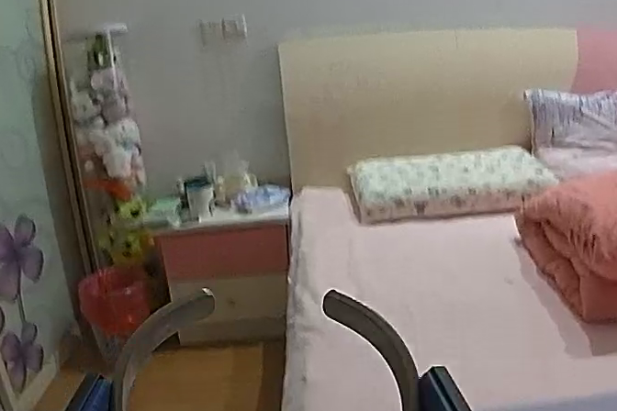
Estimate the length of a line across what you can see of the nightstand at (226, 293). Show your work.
True span ≈ 46.5 cm
Opposite edges: (220, 210), (231, 341)
Span in the image = √((231 − 220)² + (341 − 210)²) = 131 px
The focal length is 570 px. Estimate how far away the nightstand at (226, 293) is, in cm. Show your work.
Depth = focal length × true span ÷ span in the image = 570 × 46.5 ÷ 131 = 202.3 cm
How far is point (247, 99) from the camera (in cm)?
208.1
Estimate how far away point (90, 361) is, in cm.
194.8
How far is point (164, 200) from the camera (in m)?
2.101
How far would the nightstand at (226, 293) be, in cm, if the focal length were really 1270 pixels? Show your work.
Depth = focal length × true span ÷ span in the image = 1270 × 46.5 ÷ 131 = 450.8 cm
